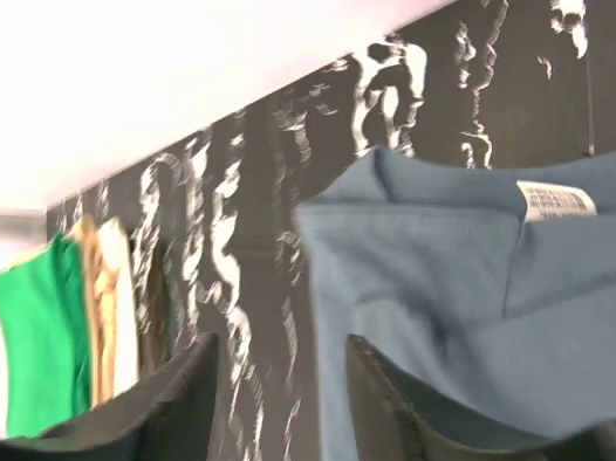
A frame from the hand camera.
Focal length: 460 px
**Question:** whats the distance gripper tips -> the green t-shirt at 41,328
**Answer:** The green t-shirt at 41,328 lies roughly 388 millimeters from the fingertips.

